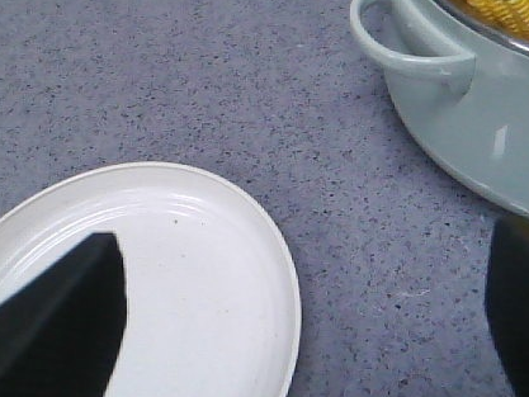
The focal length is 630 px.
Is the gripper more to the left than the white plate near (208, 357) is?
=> no
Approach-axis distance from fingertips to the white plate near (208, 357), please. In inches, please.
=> 6.1 in
